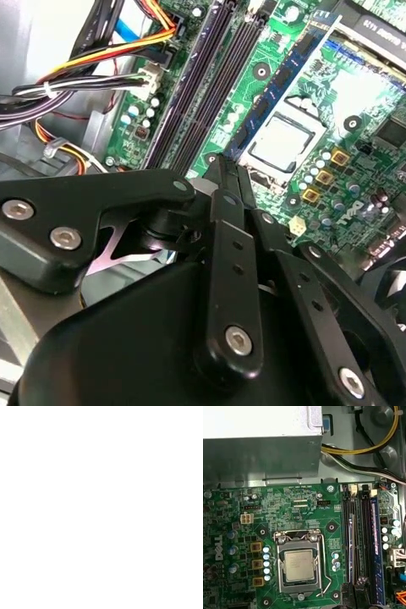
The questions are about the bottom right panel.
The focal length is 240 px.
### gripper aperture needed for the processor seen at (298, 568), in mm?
Around 31 mm, I'd say.

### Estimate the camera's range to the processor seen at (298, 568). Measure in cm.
Looks like 25.3 cm.

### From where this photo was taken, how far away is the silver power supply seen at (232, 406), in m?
About 0.122 m from the camera.

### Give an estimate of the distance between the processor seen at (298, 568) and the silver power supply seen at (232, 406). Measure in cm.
Roughly 17.9 cm.

